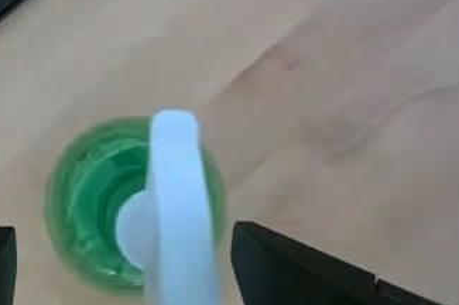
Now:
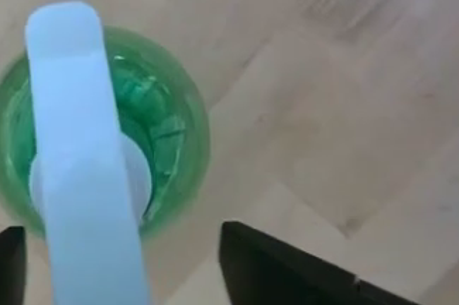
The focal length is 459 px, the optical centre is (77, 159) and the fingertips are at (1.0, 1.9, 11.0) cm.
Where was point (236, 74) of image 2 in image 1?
[251, 170]
